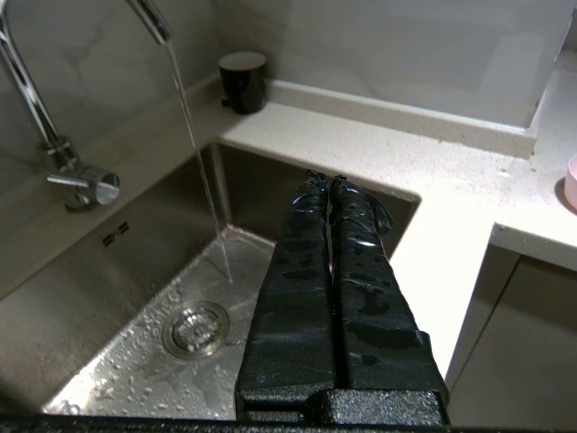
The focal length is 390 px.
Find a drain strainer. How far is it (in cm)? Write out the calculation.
Position in the image: (196, 328)
Endpoints: (163, 330), (228, 330)
Span in the image = 228 - 163 = 65 px
Physical span: about 11.3 cm
Distance = focal length * physical span / span in the image = 390 * 11.3 / 65 = 67.8 cm
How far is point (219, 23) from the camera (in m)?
0.775
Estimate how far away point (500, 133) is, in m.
0.628
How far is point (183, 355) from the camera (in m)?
0.640
